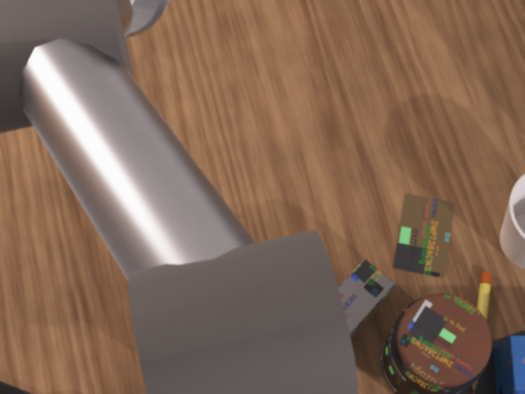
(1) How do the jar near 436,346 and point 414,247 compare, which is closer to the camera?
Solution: The jar near 436,346
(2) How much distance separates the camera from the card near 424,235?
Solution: About 91.5 centimeters
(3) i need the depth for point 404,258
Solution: About 90.6 centimeters
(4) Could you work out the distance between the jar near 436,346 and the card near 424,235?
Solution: About 18.8 centimeters
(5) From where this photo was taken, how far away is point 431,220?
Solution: About 92.1 centimeters
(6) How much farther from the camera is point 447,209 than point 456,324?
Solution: About 16.8 centimeters
